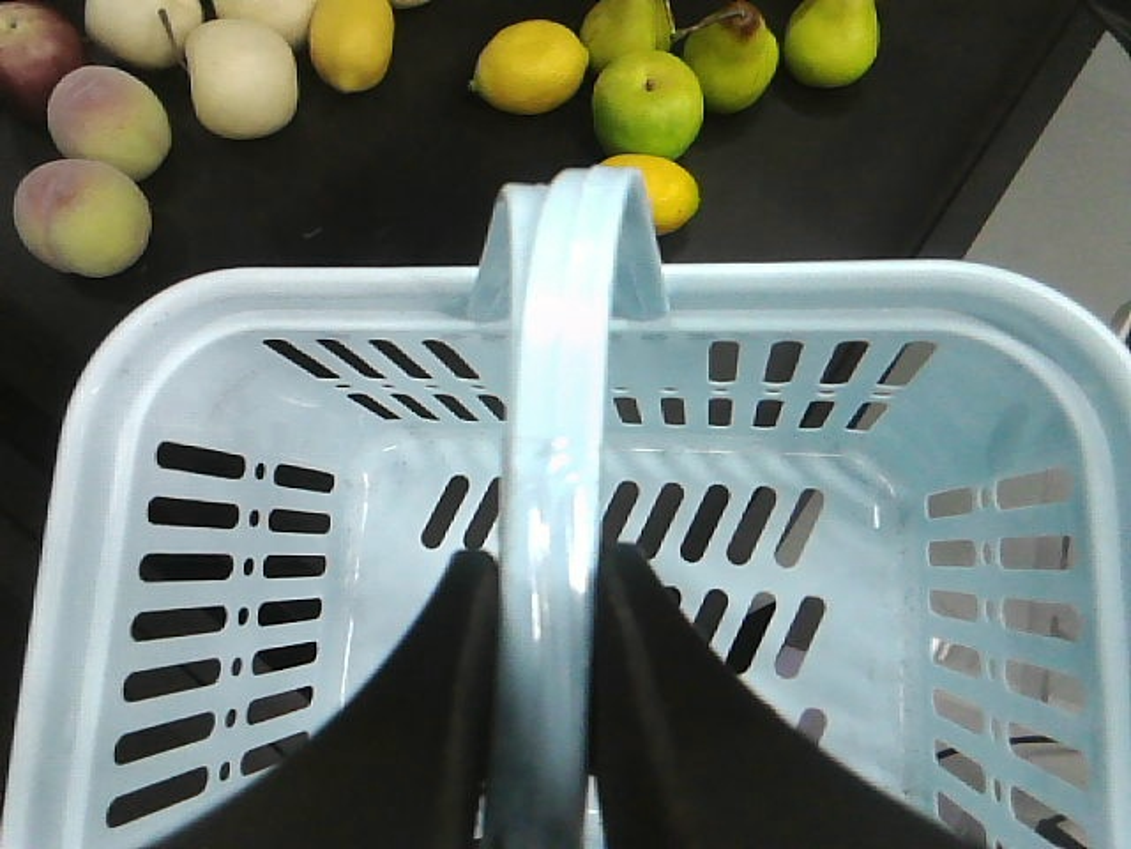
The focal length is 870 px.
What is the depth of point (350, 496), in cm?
35.1
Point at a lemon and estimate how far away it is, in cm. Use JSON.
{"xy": [532, 66], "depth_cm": 62.8}
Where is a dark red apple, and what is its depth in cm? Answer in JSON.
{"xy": [41, 43], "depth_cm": 61.2}
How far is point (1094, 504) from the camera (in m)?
0.197
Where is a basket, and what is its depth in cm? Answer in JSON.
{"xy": [861, 460], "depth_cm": 32.5}
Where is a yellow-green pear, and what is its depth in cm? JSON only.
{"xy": [831, 45], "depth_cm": 64.8}
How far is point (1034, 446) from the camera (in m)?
0.217
